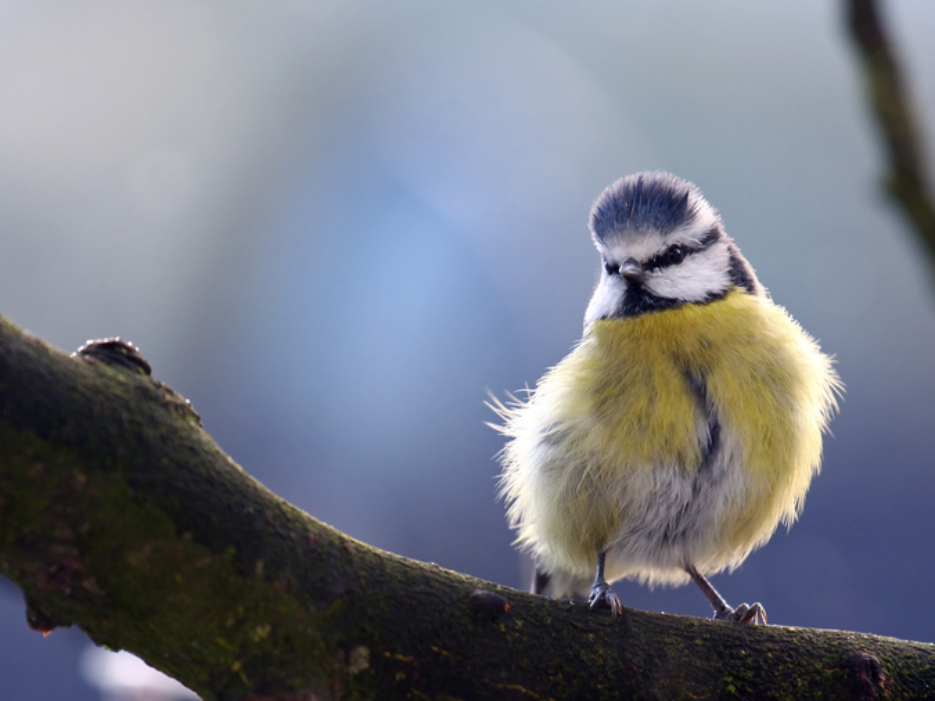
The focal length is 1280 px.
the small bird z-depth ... 19.1 centimetres
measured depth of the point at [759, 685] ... 14.6 centimetres
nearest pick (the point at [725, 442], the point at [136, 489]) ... the point at [136, 489]
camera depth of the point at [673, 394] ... 19.2 centimetres
